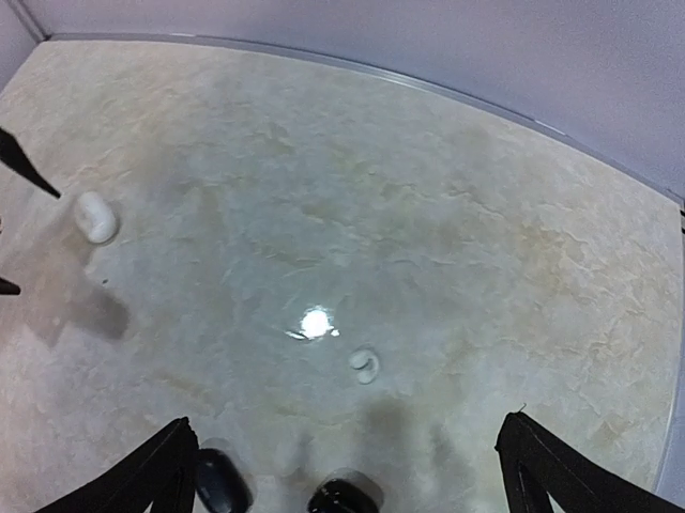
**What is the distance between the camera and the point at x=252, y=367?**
Maybe 11.4 inches.

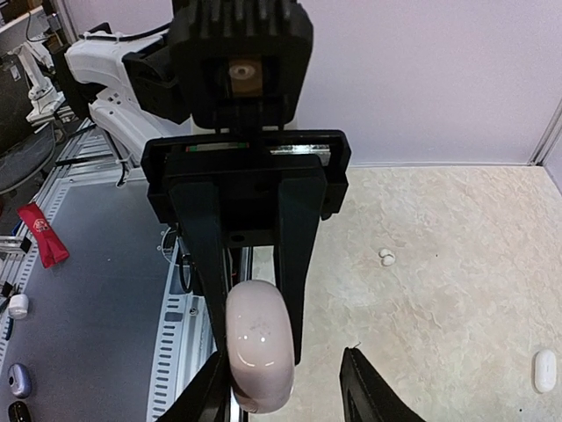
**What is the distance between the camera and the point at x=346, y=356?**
Maybe 3.4 inches.

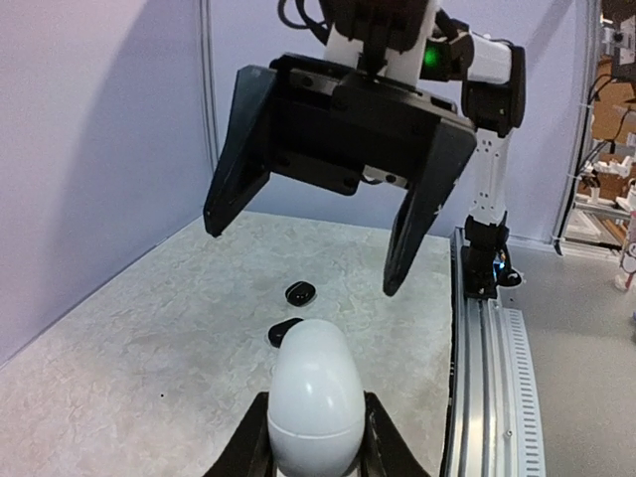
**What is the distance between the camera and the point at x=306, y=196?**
Maybe 38.3 inches.

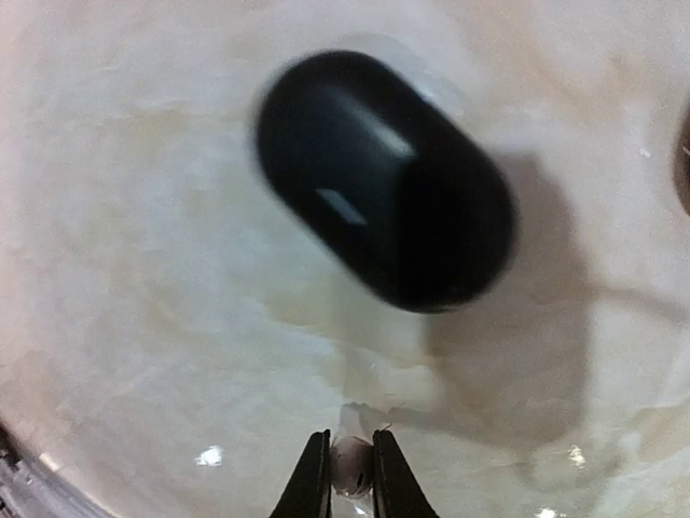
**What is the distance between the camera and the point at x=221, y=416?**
Maybe 5.0 inches.

